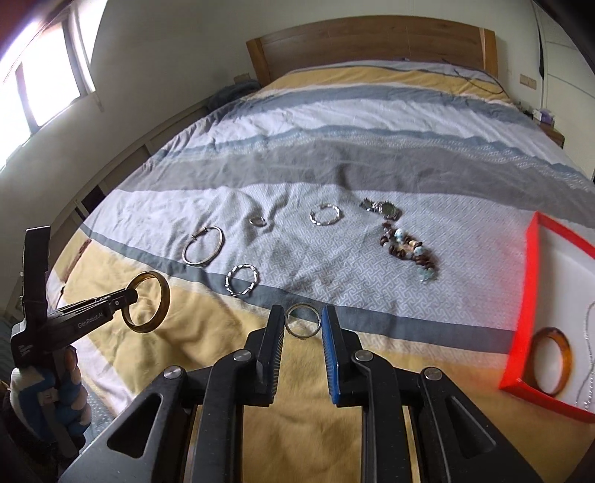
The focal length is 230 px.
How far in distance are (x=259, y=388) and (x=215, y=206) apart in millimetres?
354

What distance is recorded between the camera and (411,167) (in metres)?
0.32

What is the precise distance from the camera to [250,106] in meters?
1.02

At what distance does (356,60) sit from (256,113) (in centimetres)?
96.6

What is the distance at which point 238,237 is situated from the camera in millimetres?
298

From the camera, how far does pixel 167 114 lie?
1273 mm

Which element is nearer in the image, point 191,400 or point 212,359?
point 191,400

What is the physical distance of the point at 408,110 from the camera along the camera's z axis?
52.8 cm

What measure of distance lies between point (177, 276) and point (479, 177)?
48.2cm

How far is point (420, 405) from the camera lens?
0.191 ft

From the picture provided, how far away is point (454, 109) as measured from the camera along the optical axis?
526mm

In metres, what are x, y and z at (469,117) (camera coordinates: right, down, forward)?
(0.505, -0.411, 0.463)

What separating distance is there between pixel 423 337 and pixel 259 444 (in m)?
0.16

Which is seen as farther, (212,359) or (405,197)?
(405,197)

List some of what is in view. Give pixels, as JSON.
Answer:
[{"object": "silver ring", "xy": [303, 320]}, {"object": "red box", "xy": [528, 297]}]

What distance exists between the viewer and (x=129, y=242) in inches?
14.81

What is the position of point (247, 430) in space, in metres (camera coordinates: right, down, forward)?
(-0.045, 0.144, 0.142)

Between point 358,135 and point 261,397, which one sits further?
point 358,135
